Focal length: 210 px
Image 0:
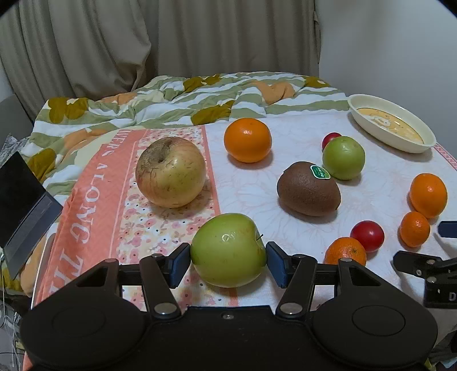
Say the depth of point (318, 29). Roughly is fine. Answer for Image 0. 97 cm.
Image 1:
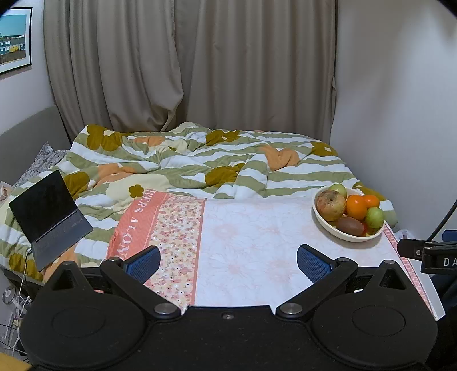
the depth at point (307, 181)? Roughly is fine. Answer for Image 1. 96 cm from the camera.
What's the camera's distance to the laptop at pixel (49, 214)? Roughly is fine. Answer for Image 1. The laptop at pixel (49, 214) sits about 67 cm away.
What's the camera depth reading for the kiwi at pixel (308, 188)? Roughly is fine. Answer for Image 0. It's roughly 18 cm from the lens.
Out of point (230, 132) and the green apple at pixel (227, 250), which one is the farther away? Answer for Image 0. Probably point (230, 132).
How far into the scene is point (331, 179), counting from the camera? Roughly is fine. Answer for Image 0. It's 18 cm away.
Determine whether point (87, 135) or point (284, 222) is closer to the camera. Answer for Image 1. Should be point (284, 222).
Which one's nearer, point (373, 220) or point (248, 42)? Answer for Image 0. Point (373, 220) is closer.
